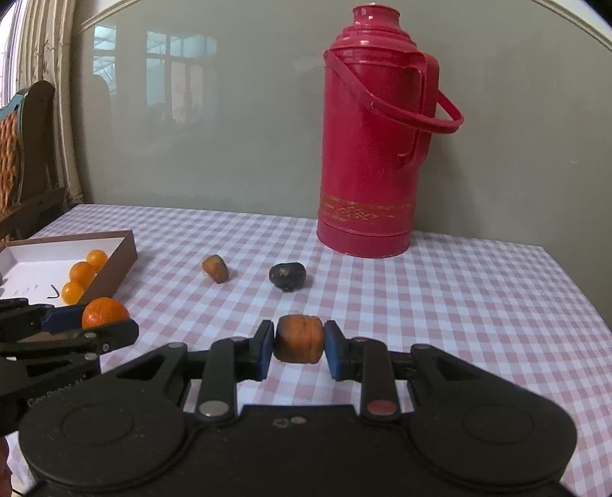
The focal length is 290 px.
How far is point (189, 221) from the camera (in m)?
0.500
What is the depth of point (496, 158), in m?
0.404
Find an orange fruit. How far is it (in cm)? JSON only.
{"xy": [100, 311], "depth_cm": 15.5}
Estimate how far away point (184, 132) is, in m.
0.520
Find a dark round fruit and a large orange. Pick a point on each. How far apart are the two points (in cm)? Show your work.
Dark round fruit: at (287, 276), depth ≈ 31.1 cm
Large orange: at (81, 273), depth ≈ 28.9 cm
Difference across the image ≈ 26.9 cm
Depth difference = 31.1 − 28.9 = 2.2 cm
Distance = √(difference across the image² + depth difference²) = √(26.9² + 2.2²) = 27.0 cm
